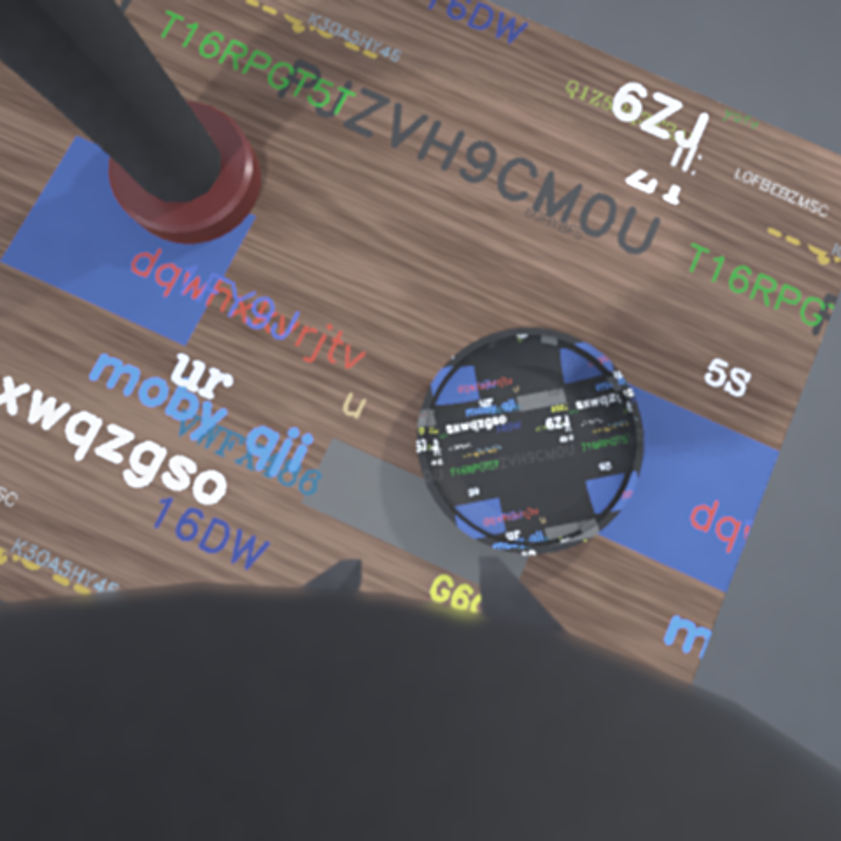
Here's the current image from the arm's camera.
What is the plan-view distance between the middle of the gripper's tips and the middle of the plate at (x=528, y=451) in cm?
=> 7.5 centimetres
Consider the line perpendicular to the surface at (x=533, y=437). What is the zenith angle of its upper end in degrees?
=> 0°
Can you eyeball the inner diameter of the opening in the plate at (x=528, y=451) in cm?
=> 13.0 centimetres
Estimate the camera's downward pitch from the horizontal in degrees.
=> 81°
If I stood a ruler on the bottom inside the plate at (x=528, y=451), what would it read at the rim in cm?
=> 1.5 centimetres
